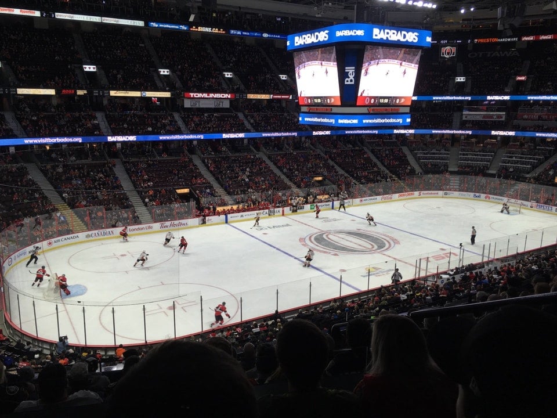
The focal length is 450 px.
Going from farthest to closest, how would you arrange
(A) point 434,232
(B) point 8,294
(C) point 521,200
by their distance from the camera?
1. (C) point 521,200
2. (A) point 434,232
3. (B) point 8,294

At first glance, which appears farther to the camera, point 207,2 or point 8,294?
point 207,2

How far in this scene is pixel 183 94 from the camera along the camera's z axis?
44656 mm

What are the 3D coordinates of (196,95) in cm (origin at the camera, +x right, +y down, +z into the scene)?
(-823, -1137, 4522)

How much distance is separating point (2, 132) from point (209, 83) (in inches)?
821

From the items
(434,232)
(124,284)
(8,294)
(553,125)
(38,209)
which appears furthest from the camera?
(553,125)

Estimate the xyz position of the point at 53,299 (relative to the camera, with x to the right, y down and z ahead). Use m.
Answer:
(-8.78, 3.52, 17.61)

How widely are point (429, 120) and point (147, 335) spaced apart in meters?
50.3

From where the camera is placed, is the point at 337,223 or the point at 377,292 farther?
the point at 337,223

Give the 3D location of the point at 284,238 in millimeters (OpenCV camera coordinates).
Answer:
(374, 1990, 30641)

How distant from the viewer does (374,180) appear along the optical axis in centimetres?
4822

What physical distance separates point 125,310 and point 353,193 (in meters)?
30.4

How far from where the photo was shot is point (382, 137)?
5841cm

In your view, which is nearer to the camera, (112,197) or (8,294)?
(8,294)

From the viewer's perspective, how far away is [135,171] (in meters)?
37.9

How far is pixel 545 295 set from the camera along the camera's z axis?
101 inches

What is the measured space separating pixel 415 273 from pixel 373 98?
1178 cm

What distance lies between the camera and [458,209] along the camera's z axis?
40.7m

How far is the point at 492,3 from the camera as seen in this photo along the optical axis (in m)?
37.8

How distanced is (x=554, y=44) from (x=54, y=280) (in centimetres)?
6097

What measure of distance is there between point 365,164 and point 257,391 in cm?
4927

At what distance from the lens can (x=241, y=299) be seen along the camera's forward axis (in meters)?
16.5

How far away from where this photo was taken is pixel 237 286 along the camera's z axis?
2144 centimetres
